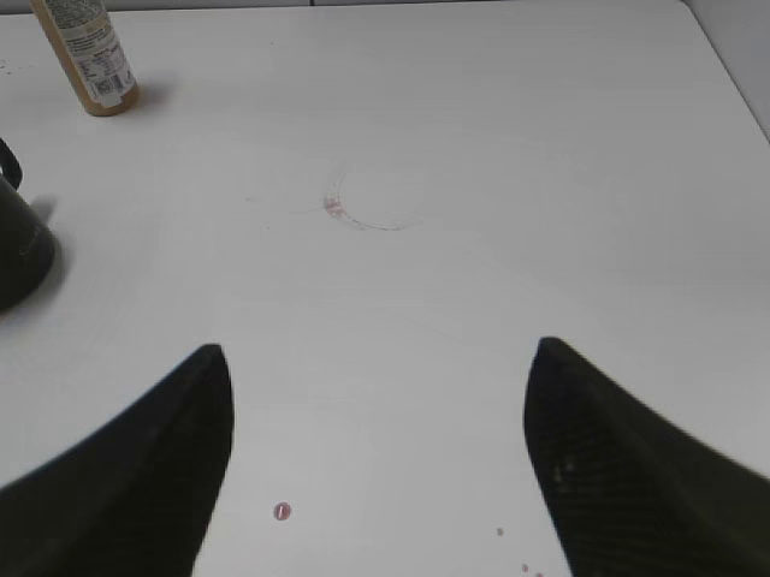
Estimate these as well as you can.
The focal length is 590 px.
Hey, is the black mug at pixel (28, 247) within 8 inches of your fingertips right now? no
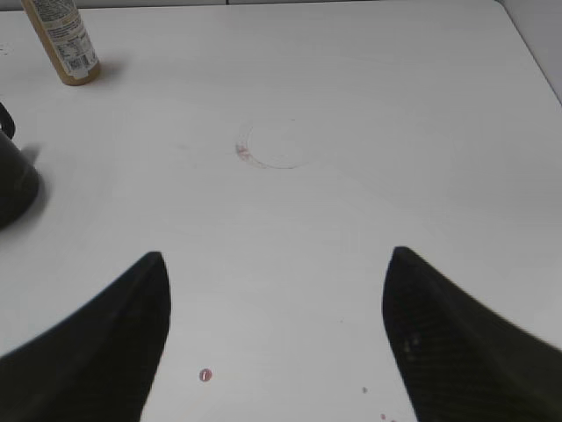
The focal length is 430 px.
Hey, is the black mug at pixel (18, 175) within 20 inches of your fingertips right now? yes
